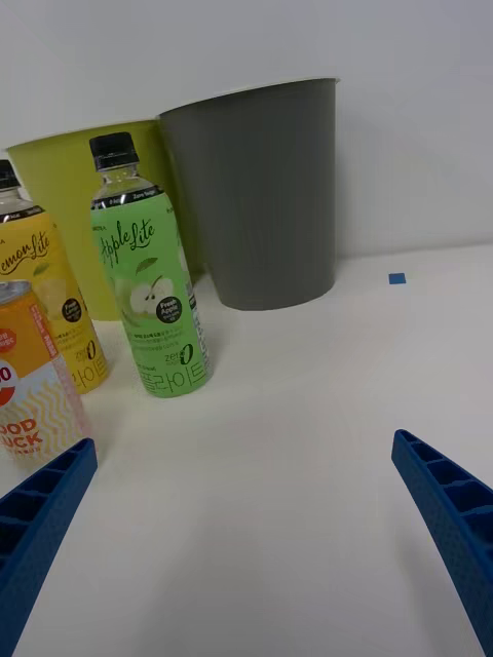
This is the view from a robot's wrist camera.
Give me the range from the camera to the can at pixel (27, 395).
23.1 centimetres
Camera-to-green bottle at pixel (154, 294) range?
30.3 centimetres
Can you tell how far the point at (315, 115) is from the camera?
39.4 centimetres
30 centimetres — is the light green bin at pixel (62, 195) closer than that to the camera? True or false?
false
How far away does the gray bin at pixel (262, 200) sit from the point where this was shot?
41.8 centimetres
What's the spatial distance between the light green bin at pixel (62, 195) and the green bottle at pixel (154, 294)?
24.6 centimetres
